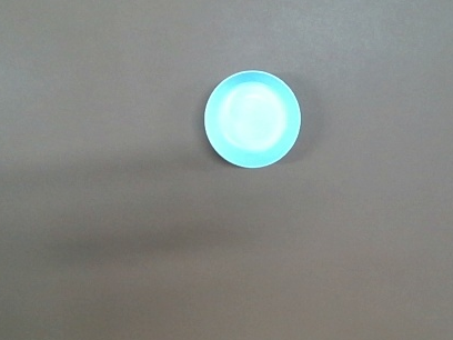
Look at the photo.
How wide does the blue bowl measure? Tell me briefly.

Maybe 5.0 inches.

